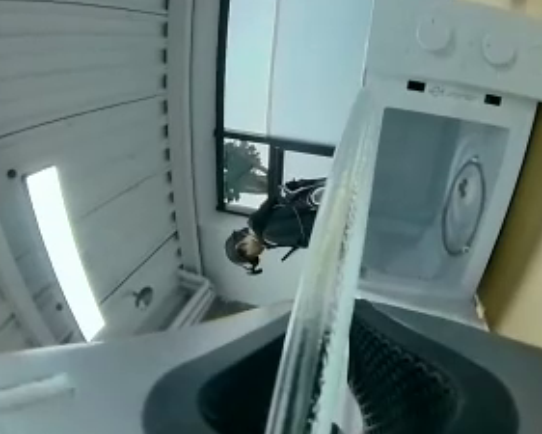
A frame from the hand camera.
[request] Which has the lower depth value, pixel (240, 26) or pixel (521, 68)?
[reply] pixel (521, 68)
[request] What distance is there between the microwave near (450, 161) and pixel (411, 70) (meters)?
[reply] 0.344
